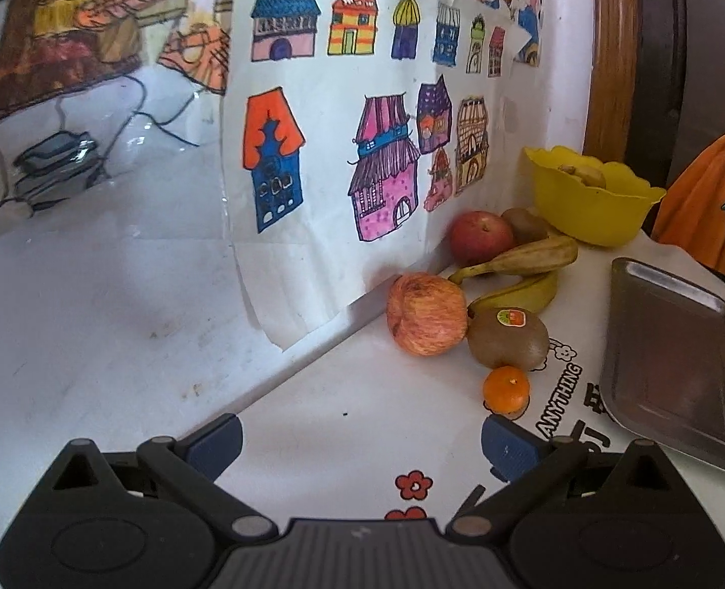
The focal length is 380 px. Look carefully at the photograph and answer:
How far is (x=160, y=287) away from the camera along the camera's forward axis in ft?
0.59

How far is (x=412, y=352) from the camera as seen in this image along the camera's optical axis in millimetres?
286

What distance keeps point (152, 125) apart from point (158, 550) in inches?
6.71

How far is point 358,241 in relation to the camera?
0.939 ft

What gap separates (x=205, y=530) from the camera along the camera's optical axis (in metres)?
0.05

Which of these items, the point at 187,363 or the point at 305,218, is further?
the point at 305,218

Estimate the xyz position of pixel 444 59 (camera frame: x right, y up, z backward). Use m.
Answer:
(0.073, 0.211, -0.283)

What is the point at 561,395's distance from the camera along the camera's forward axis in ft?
0.86

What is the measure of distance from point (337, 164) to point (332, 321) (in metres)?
0.13

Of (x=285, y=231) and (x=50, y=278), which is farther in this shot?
(x=285, y=231)

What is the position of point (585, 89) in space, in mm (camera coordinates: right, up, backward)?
(377, 361, -491)

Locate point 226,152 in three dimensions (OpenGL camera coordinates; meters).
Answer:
(-0.071, 0.077, -0.181)

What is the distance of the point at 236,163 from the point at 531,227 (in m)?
0.37

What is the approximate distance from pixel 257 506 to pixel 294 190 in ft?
0.64

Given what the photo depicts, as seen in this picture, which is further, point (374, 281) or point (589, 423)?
point (374, 281)

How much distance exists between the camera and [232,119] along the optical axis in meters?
0.17

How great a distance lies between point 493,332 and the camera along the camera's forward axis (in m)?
0.27

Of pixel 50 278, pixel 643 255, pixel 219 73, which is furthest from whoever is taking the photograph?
pixel 643 255

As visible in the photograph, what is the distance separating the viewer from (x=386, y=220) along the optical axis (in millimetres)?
303

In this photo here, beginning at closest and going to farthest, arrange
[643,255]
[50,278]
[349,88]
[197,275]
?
[50,278], [197,275], [349,88], [643,255]

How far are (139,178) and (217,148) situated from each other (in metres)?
0.04

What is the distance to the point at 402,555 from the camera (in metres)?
0.05

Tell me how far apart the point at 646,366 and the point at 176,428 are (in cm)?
40.4
